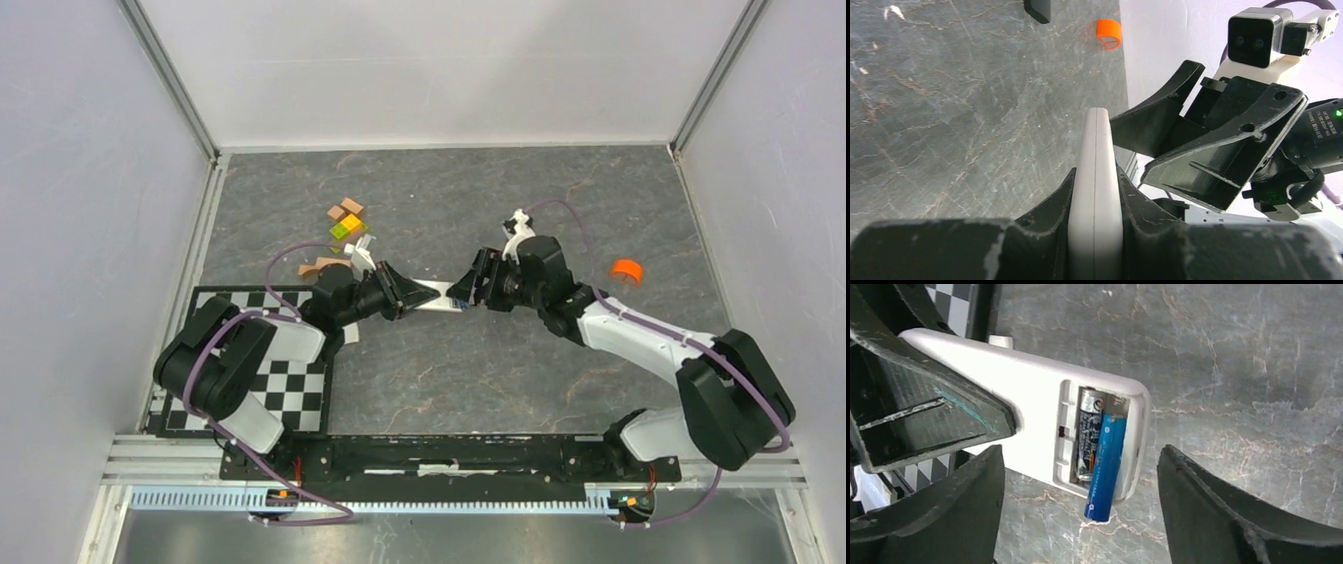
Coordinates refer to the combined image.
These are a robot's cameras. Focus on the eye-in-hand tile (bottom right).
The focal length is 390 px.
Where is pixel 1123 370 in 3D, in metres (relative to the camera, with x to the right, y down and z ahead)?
(0.018, -0.038, 0.272)

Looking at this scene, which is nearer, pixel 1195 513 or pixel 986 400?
pixel 1195 513

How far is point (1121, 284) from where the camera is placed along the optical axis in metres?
0.266

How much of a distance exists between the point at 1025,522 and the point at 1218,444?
0.209m

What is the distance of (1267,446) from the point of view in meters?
0.212

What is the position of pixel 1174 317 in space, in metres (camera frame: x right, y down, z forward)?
(0.048, -0.067, 0.241)

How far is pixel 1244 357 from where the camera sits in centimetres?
21.5

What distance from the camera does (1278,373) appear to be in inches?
8.03

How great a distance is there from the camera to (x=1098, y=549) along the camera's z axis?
1.001 feet

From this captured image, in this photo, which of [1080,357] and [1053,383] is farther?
[1080,357]

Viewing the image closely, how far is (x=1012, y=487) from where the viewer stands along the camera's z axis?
0.376 meters

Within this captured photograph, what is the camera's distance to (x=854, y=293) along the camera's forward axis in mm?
180

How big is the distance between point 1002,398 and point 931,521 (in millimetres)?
92

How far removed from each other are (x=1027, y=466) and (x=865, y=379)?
9.2 centimetres

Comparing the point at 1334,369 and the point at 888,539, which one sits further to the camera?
the point at 1334,369

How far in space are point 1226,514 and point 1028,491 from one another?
0.292 meters

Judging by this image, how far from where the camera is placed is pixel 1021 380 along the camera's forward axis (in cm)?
16.1
